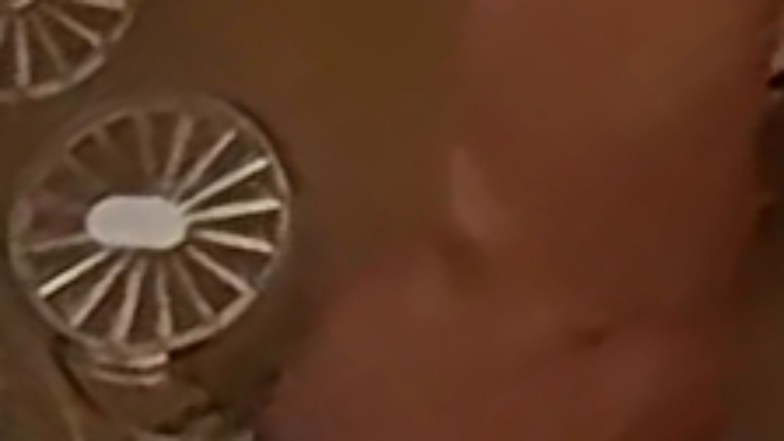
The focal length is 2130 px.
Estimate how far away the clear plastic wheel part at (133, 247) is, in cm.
39.1
